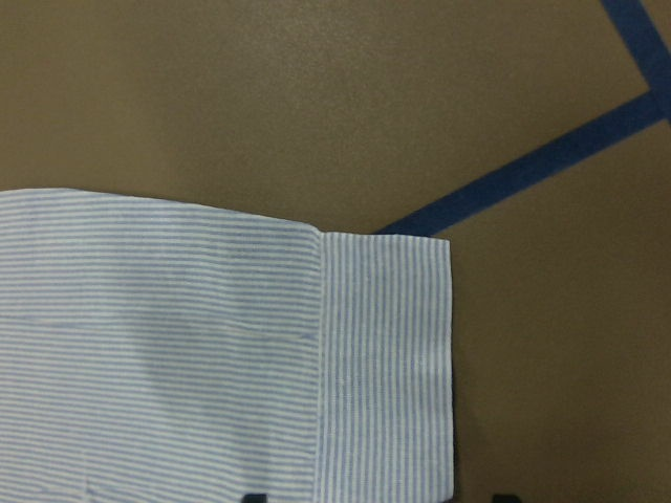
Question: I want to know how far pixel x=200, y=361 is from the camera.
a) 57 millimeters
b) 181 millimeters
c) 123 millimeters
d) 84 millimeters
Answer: b

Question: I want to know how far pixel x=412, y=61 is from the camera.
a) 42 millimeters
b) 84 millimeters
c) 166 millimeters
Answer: c

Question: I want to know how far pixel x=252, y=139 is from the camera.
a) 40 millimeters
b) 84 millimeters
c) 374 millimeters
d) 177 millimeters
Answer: d

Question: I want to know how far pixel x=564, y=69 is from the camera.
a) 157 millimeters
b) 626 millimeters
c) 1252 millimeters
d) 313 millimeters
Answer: a

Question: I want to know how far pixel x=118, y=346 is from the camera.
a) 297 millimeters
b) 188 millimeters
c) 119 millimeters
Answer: b

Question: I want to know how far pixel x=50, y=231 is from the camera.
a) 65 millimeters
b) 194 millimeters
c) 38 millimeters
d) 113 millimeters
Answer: b

